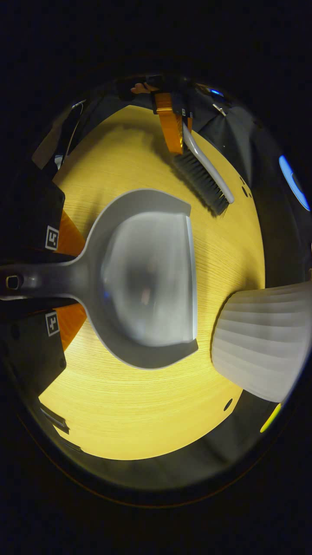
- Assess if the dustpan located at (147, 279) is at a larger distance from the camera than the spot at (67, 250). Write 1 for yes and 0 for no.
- 1
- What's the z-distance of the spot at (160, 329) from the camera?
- ~16.6 cm.
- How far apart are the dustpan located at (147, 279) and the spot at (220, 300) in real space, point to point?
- ~17.0 cm.
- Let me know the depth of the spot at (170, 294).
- ~17.3 cm.
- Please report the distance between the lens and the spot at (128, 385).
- ~14.6 cm.
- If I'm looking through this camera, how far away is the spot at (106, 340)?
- ~11.4 cm.
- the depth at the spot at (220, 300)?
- ~23.0 cm.
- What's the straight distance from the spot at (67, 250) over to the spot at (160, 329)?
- ~14.4 cm.
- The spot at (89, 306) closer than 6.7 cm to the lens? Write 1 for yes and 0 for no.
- 0
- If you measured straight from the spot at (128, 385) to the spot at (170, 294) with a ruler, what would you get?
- ~14.2 cm.
